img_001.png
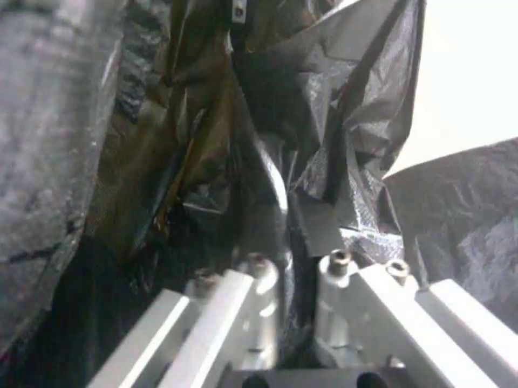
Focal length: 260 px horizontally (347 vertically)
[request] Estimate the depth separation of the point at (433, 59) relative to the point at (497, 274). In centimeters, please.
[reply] 15.8 cm.
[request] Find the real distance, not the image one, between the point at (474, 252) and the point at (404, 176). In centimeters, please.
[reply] 12.1 cm.
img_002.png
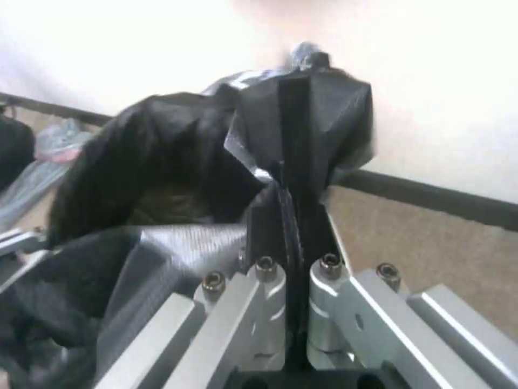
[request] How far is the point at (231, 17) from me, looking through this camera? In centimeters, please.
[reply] 46.0 cm.
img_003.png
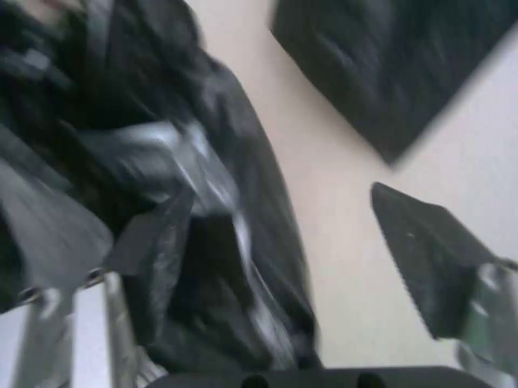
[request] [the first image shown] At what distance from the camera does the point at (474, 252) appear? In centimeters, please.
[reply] 34.2 cm.
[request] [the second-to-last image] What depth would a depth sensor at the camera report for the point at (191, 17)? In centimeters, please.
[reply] 49.1 cm.
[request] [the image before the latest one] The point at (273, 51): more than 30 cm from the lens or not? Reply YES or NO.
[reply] YES.
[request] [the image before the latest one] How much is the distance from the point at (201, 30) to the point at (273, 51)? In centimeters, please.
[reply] 14.5 cm.
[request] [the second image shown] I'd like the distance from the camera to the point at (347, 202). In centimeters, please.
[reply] 63.8 cm.
